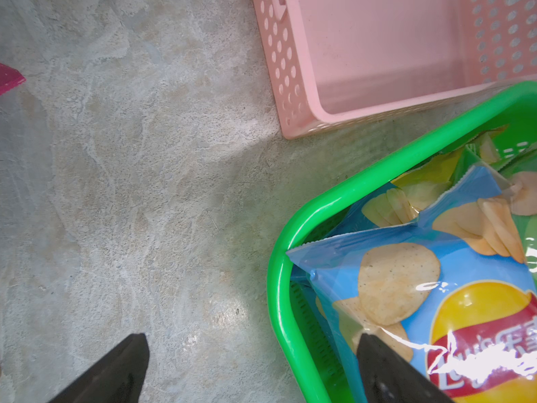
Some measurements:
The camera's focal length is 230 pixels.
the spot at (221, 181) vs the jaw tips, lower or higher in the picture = higher
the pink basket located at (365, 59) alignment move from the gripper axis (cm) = right: 13 / up: 12
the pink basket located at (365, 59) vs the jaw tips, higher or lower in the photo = higher
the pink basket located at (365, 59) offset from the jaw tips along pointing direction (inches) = 10
